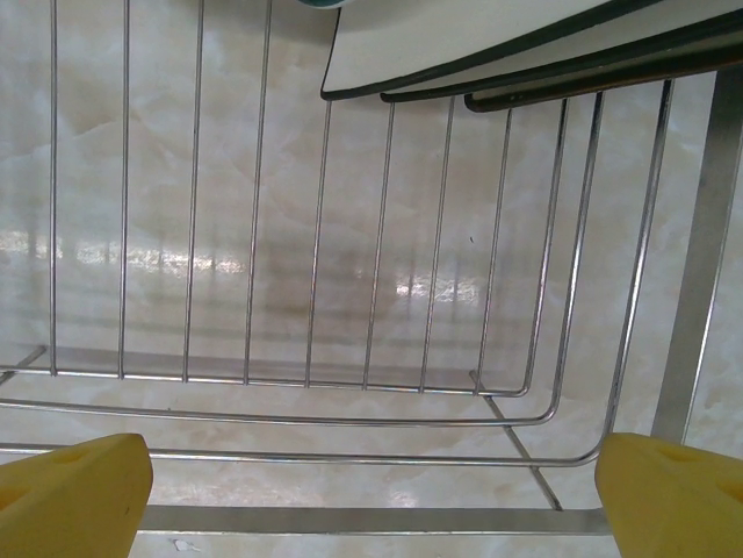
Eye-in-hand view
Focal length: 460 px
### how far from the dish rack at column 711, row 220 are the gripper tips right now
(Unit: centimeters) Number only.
14

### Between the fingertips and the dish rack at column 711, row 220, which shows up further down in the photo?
the fingertips

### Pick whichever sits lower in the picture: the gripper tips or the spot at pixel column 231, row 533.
the spot at pixel column 231, row 533

